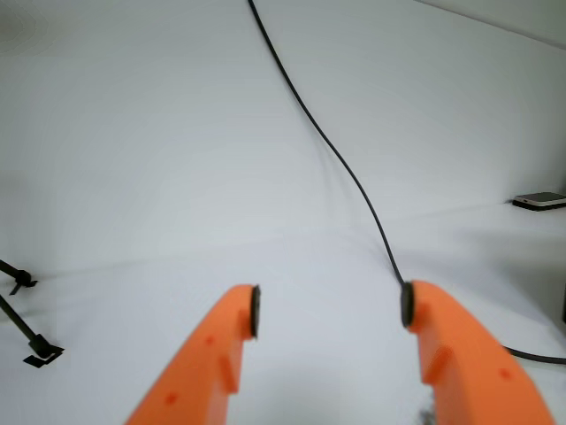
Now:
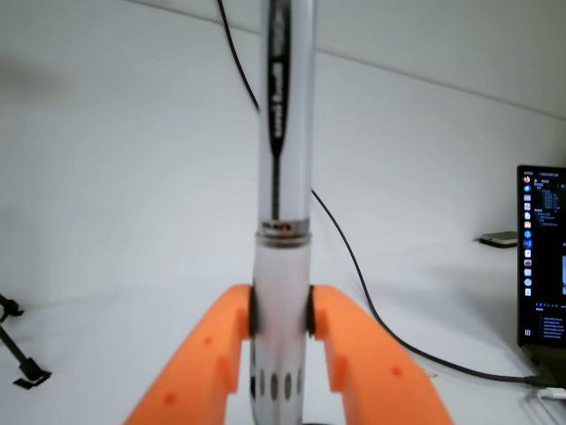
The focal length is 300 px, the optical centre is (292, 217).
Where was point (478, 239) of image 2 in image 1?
[510, 201]
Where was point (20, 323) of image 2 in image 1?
[33, 295]
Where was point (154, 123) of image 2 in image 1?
[155, 75]
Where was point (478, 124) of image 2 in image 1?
[520, 70]
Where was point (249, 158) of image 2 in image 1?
[263, 113]
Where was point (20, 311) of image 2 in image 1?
[33, 281]
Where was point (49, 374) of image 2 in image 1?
[60, 350]
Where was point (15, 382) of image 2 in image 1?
[25, 360]
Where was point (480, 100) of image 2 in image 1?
[525, 42]
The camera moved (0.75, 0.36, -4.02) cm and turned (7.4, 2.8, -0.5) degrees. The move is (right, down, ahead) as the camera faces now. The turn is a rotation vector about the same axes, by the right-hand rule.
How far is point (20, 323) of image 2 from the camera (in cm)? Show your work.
In image 1: (33, 295)
Lens distortion: small
Corrected for the turn = (33, 295) rotated by (-7.4, -2.8, 0.5) degrees = (-7, 340)
Parallax in x = -7 - 20 = -27 px
Pixels from centre = -7 - 292 = -299 px
Depth = (focal length · move right - pixels from centre · move ahead) / parallax = (300 · 0.75 - (-299) · (-4.02)) / (-27) = (225 - 1201.98) / (-27) = -976.98 / (-27) = 36.2 cm
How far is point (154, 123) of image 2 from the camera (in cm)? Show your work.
In image 1: (155, 75)
Lens distortion: small
Corrected for the turn = (155, 75) rotated by (-7.4, -2.8, 0.5) degrees = (145, 116)
Parallax in x = 145 - 154 = -9 px, too small to triangulate
Depth by eye ≈ 44.1 cm
